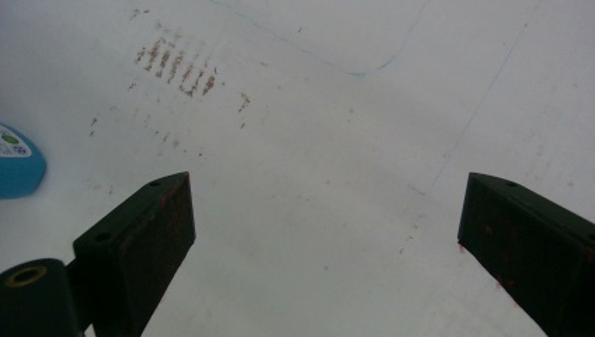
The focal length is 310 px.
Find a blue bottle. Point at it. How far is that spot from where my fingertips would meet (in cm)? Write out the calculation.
Where the fingertips would meet: at (320, 186), depth ≈ 11.2 cm
Blue bottle: at (21, 157), depth ≈ 24.8 cm
Forward = object depth - fingertip depth = 24.8 - 11.2 = 13.6 cm
Right of the fingertips ≈ -23.4 cm
Down from the fingertips ≈ -1.5 cm
Total distance = √(forward² + right² + down²) = √(13.6² + (-23.4)² + (-1.5)²) = 27.1 cm
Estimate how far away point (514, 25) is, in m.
0.235
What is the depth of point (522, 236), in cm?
7.0
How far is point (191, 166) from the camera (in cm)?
25.6
